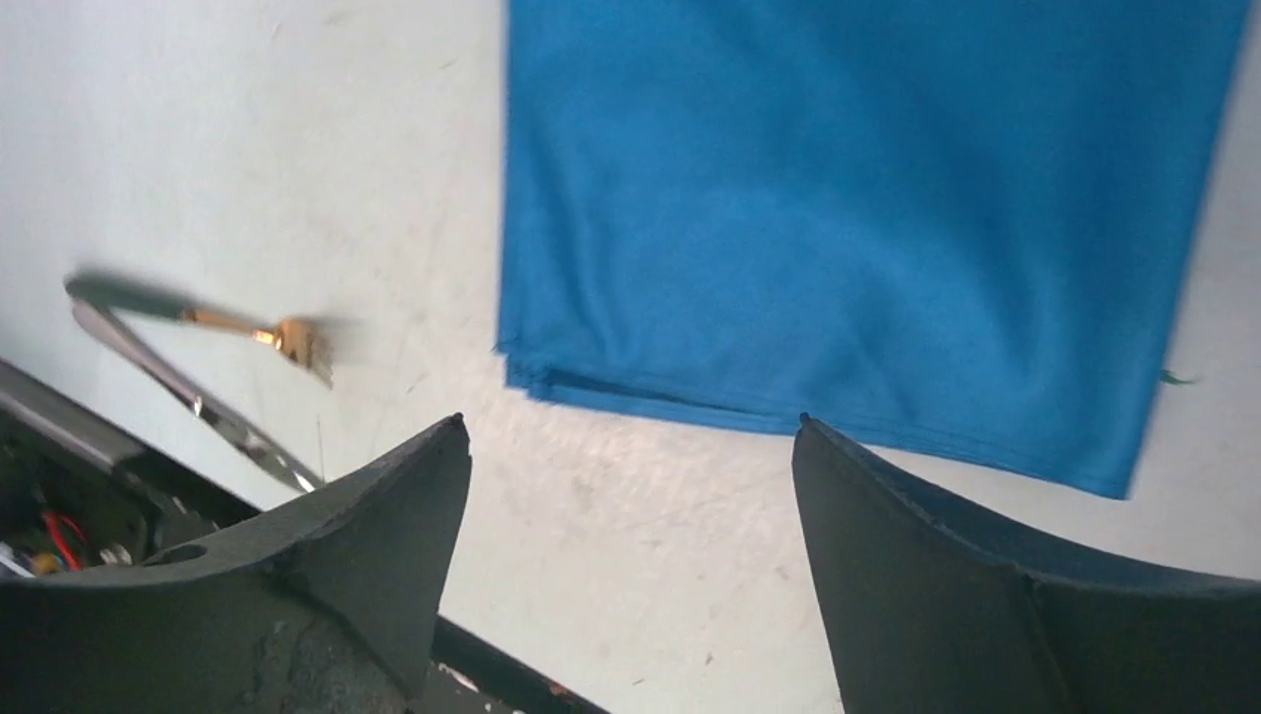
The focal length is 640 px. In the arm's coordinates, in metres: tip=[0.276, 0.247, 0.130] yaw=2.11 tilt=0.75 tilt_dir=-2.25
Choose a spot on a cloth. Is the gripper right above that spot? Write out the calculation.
Cloth: pixel (851, 208)
Spot straight below the gripper: (721, 345)
Gap right in the picture: about 0.047 m
Gap up in the picture: about 0.053 m
Picture right, in the arm's axes = (cos(yaw), sin(yaw)) = (cos(2.11), sin(2.11)) = (-0.513, 0.858)
Picture up, in the arm's axes = (-sin(yaw), cos(yaw)) = (-0.858, -0.513)
Move = gap right * picture right + gap up * picture up = 0.047 * (-0.513, 0.858) + 0.053 * (-0.858, -0.513) = (-0.070, 0.013) m
Target = tip + move = (0.276, 0.247) + (-0.070, 0.013) = (0.206, 0.260) m
Distance to move = sqrt((-0.070)^2 + 0.013^2) = 0.071 m
Lined up (within 0.02 m)? 0.071 >= 0.02, so no
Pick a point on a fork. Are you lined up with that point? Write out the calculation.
Fork: pixel (107, 290)
Spot straight below the gripper: (721, 345)
Gap right in the picture: about -0.347 m
Gap up in the picture: about 0.012 m
Picture right, in the arm's axes = (cos(yaw), sin(yaw)) = (cos(2.11), sin(2.11)) = (-0.513, 0.858)
Picture up, in the arm's axes = (-sin(yaw), cos(yaw)) = (-0.858, -0.513)
Move = gap right * picture right + gap up * picture up = -0.347 * (-0.513, 0.858) + 0.012 * (-0.858, -0.513) = (0.168, -0.304) m
Target = tip + move = (0.276, 0.247) + (0.168, -0.304) = (0.444, -0.057) m
Distance to move = sqrt(0.168^2 + (-0.304)^2) = 0.347 m
Lined up (within 0.02 m)? 0.347 >= 0.02, so no
